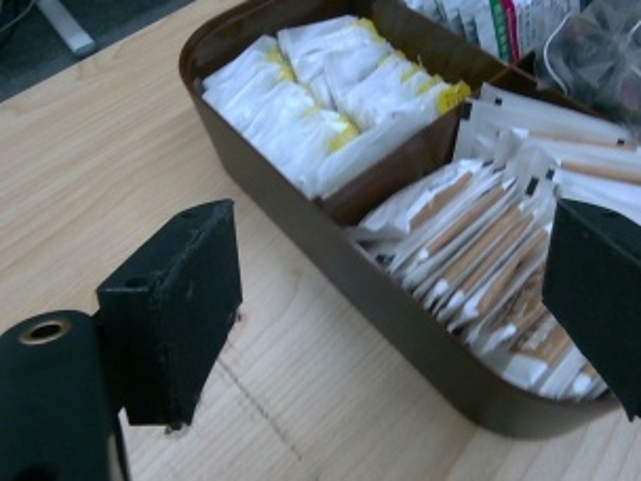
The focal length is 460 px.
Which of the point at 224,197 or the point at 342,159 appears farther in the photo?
the point at 224,197

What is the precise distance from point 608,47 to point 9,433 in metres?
0.247

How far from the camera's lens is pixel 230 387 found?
0.672 feet

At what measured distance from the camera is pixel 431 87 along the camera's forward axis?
243 millimetres

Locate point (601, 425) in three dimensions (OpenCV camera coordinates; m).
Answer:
(0.114, 0.075, 0.174)

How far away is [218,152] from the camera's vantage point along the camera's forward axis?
0.256m

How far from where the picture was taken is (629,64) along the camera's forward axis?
0.193 m

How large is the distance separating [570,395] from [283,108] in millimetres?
187

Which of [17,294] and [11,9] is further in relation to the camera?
[11,9]

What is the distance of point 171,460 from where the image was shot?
7.57 inches

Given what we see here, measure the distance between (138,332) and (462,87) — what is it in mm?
219

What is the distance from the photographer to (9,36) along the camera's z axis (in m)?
1.663

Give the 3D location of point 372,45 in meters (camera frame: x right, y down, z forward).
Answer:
(0.031, -0.116, 0.270)

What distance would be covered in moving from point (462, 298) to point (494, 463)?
0.072 meters

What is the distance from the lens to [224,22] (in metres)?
0.250

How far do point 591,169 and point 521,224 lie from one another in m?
0.042

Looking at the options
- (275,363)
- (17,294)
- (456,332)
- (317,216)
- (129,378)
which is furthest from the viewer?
(17,294)

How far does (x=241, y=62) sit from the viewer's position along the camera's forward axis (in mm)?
257

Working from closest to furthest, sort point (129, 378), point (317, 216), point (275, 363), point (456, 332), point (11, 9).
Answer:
point (129, 378) → point (456, 332) → point (317, 216) → point (275, 363) → point (11, 9)

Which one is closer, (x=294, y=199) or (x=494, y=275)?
(x=494, y=275)

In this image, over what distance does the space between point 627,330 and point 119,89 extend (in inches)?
13.27

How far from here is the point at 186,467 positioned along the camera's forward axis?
19.1cm

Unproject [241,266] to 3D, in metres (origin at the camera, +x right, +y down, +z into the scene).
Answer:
(-0.039, 0.013, 0.236)
